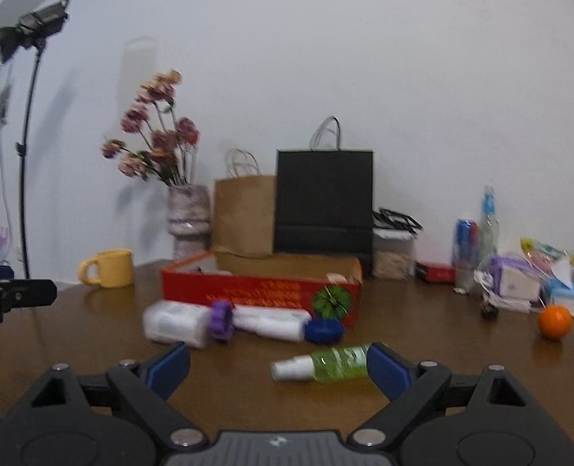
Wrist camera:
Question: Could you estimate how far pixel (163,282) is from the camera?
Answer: 498 mm

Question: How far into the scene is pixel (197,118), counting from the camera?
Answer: 962 mm

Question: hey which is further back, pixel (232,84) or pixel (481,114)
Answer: pixel (232,84)

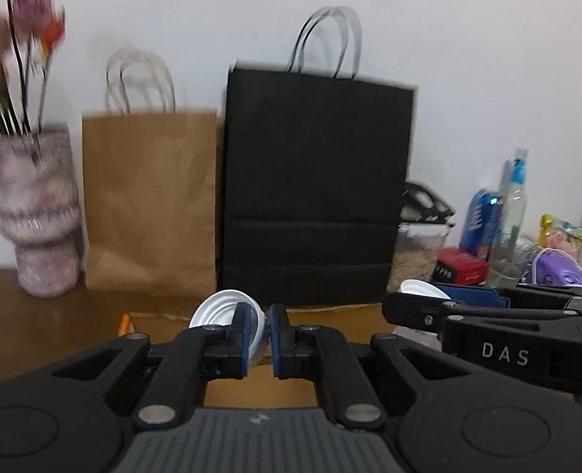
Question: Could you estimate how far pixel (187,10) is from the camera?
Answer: 423 mm

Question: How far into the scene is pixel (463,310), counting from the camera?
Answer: 141 mm

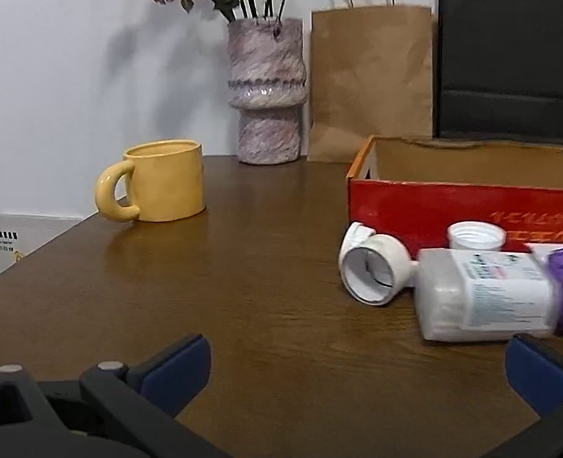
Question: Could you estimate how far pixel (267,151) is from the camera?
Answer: 755 mm

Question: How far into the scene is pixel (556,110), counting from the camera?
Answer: 599 mm

